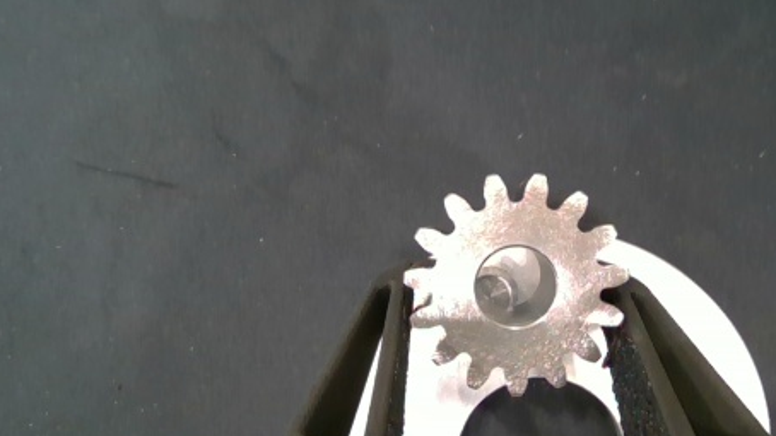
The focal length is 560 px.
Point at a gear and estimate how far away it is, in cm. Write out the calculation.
Location: (515, 308)
Endpoints: (492, 176), (538, 376)
Size in the image = sqrt((538 - 492)**2 + (376 - 176)**2) = 205 px
Actual size ~ 3.9 cm
Depth = focal length * actual size / size in the image = 560 * 3.9 / 205 = 10.7 cm
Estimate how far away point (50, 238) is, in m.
0.170
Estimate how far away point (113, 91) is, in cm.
16.6
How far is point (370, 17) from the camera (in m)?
0.165
